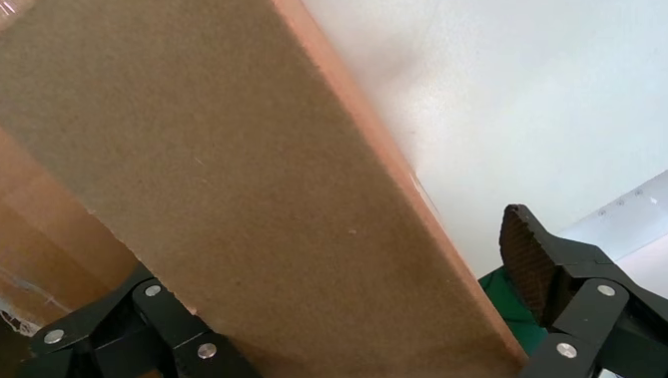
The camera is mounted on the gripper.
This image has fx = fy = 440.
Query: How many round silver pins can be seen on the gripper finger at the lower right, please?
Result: Two round silver pins can be seen on it.
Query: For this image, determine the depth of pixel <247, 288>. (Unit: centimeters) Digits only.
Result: 9.3
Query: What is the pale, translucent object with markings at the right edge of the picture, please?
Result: A ruler
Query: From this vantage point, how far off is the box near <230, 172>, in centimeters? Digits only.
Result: 8.0
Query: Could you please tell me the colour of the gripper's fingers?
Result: The gripper's fingers are black.
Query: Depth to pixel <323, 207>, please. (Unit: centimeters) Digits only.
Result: 8.3
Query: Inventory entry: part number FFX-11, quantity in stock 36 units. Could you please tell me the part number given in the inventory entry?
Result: The part number is FFX-11.
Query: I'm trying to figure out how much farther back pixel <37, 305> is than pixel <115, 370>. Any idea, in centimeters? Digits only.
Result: 4.3
